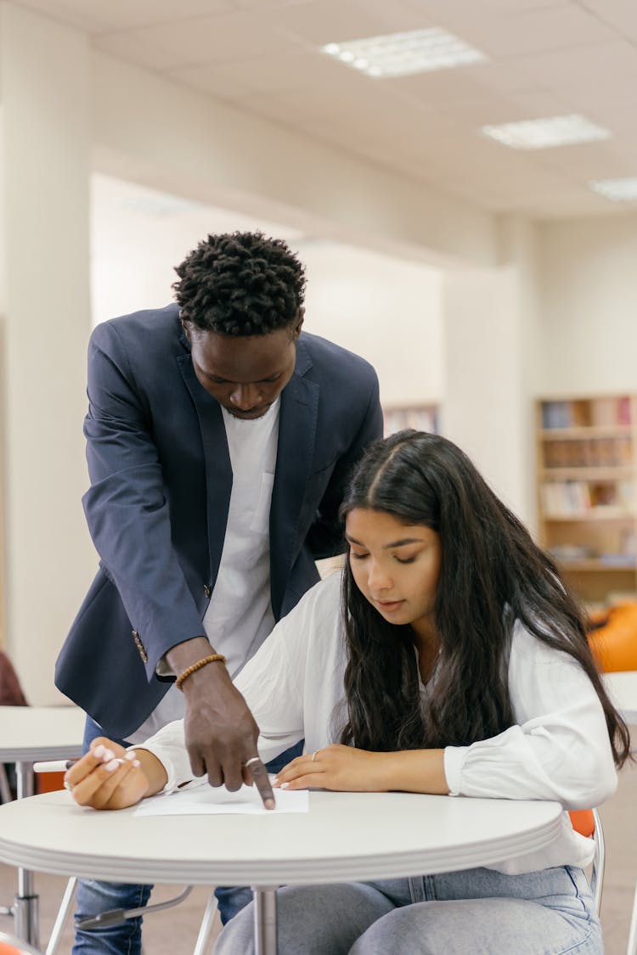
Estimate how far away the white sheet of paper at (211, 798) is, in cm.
168.3
